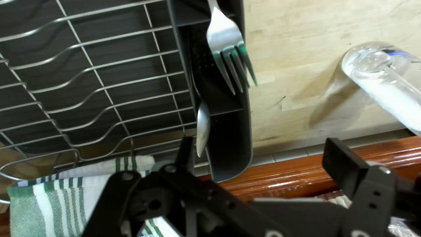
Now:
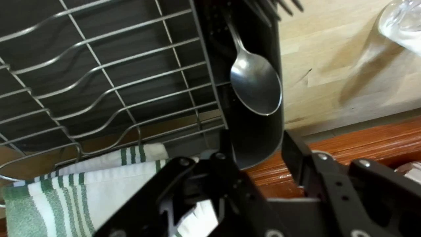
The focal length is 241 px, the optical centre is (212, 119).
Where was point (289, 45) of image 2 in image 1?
[266, 76]
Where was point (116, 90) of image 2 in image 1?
[115, 107]
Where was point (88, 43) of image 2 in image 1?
[95, 68]
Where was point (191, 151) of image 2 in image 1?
hidden
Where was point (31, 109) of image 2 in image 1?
[38, 118]
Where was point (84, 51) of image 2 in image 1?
[91, 74]
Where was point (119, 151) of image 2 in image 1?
[114, 160]
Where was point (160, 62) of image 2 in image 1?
[155, 86]
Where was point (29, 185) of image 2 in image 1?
[33, 186]
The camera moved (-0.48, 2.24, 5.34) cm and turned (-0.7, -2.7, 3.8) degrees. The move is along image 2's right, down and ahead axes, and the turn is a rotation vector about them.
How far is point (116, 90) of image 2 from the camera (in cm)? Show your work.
In image 1: (115, 107)
Lens distortion: small
Corrected for the turn = (115, 107) rotated by (0.7, 2.7, -3.8) degrees = (127, 110)
Disparity in y = 110 − 90 = 20 px
Pixels from centre = 110 − 119 = -9 px
Depth = (focal length × move down − pixels from centre × move ahead) ÷ disparity = (241 × 2.24 − (-9) × 5.34) ÷ 20 = (539.84 − (-48.06)) ÷ 20 = 587.9 ÷ 20 = 29.4 cm
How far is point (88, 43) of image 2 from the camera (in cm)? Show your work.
In image 1: (95, 68)
Lens distortion: small
Corrected for the turn = (95, 68) rotated by (0.7, 2.7, -3.8) degrees = (105, 73)
Disparity in y = 73 − 43 = 30 px
Pixels from centre = 73 − 119 = -46 px
Depth = (focal length × move down − pixels from centre × move ahead) ÷ disparity = (241 × 2.24 − (-46) × 5.34) ÷ 30 = (539.84 − (-245.64)) ÷ 30 = 785.48 ÷ 30 = 26.2 cm
